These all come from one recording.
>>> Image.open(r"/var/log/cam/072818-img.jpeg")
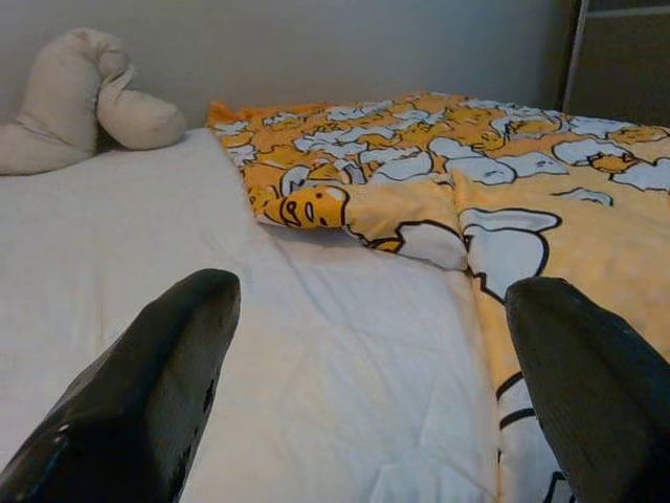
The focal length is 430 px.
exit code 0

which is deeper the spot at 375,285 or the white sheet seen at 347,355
spot at 375,285

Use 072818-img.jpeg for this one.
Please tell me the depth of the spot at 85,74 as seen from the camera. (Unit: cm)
106.5

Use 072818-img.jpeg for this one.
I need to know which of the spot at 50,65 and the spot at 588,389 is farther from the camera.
spot at 50,65

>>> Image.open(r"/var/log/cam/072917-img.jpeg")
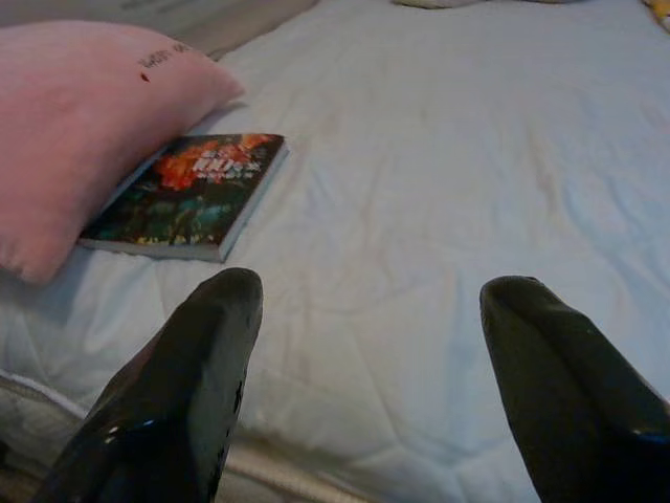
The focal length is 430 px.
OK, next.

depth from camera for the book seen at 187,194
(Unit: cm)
44.4

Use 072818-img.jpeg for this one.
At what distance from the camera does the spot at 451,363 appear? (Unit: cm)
36.4

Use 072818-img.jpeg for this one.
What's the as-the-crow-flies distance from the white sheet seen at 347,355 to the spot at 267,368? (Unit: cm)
7.3

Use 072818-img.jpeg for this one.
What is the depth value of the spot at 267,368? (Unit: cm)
38.6

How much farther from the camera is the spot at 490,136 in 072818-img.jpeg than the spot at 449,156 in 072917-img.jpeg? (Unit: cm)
42.6

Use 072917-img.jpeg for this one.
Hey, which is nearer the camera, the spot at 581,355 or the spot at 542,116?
spot at 581,355

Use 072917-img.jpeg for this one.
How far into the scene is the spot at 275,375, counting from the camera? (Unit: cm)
29.8

